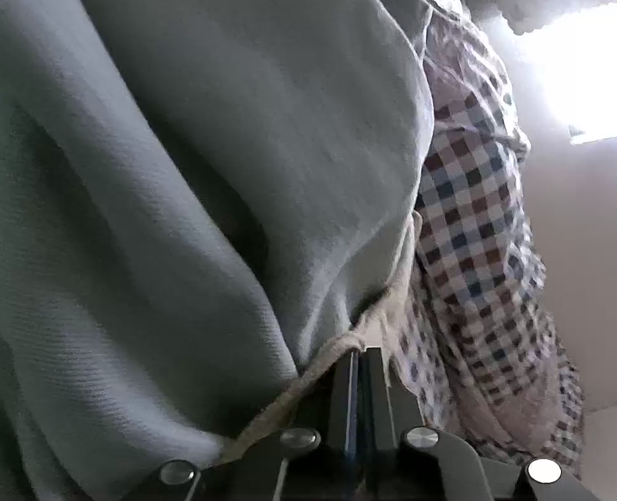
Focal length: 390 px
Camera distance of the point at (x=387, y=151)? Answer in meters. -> 0.112 m
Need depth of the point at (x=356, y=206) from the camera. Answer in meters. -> 0.110 m
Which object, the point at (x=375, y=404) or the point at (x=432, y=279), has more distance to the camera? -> The point at (x=432, y=279)
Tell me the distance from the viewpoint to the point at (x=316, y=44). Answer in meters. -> 0.087 m
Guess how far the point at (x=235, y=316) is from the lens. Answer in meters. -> 0.087 m
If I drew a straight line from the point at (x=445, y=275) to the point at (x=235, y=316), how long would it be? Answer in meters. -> 0.592 m
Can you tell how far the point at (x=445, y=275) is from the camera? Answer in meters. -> 0.626 m
